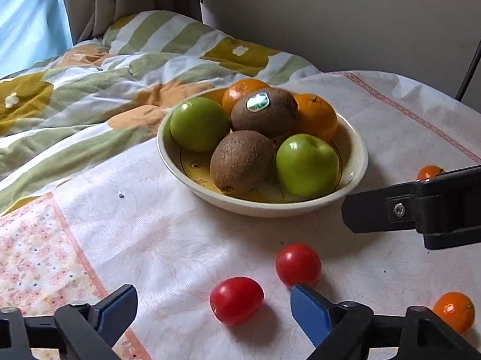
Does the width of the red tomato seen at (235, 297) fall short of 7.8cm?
Yes.
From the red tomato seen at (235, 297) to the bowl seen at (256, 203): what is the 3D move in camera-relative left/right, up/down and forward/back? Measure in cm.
1.7cm to the right, 6.0cm up, 3.3cm forward.
